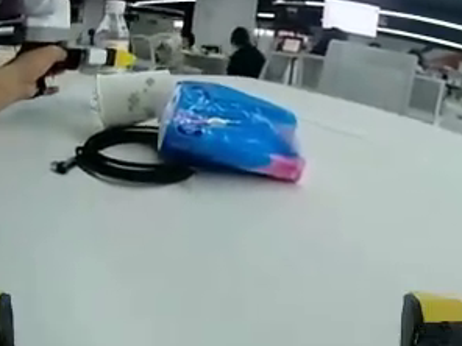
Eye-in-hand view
Operator: What is the longest dimension of the blue plastic packet at (213,123), in mm?
Robot: 128 mm
Operator: Tell me the distance between the blue plastic packet at (213,123) and the paper cup at (130,98). Answer in mm.
Robot: 111 mm
Operator: Where along the depth axis is the paper cup at (130,98), counting from the camera, in mm?
Robot: 360 mm
